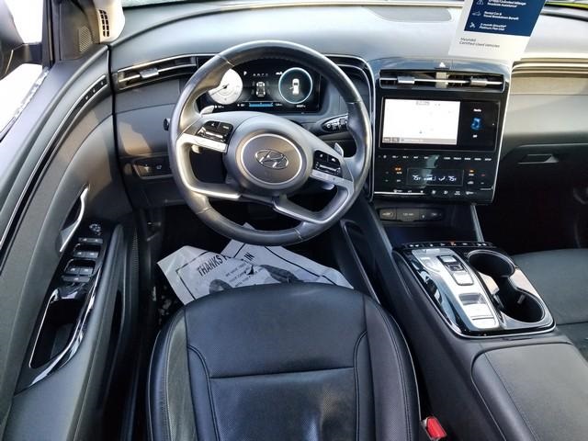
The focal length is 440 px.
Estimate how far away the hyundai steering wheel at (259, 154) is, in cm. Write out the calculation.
Edge pixels: (168, 143), (373, 143)
Physical size ≈ 38.2 cm
Apparent size = 373 − 168 = 205 px
Distance from the camera = focal length × physical size ÷ apparent size = 440 × 38.2 ÷ 205 = 82.0 cm
